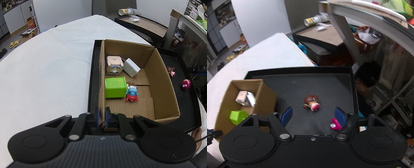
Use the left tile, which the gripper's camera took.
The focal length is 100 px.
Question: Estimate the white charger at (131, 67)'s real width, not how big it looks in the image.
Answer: Somewhere near 46 millimeters.

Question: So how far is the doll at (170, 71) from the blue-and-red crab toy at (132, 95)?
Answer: My estimate is 207 millimeters.

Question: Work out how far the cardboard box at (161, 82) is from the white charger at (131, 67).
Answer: Around 92 millimeters, point to point.

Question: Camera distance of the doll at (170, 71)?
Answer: 288 millimeters.

